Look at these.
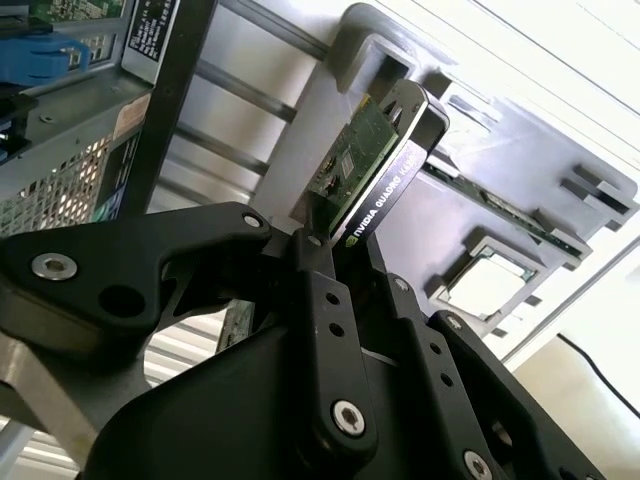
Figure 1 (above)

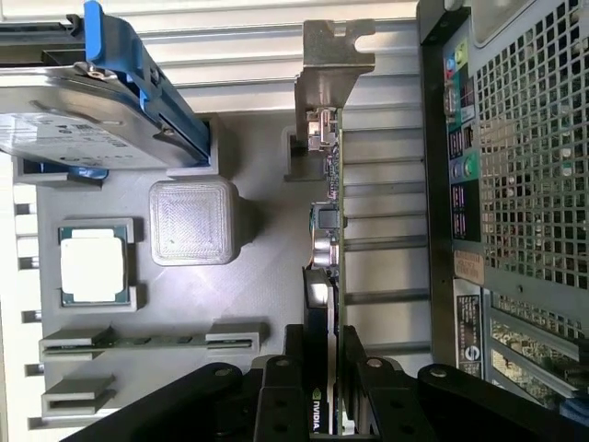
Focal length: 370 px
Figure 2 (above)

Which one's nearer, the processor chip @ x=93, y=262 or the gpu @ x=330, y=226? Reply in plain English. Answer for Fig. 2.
the gpu

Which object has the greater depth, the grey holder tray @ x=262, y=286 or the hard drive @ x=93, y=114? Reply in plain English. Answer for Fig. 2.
The grey holder tray is further.

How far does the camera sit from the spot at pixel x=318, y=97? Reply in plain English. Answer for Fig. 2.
0.156m from the camera.

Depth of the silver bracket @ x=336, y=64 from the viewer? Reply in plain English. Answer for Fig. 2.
About 0.127m from the camera.

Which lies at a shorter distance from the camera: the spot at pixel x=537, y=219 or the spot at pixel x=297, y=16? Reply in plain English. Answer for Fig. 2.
The spot at pixel x=537, y=219, it seems.

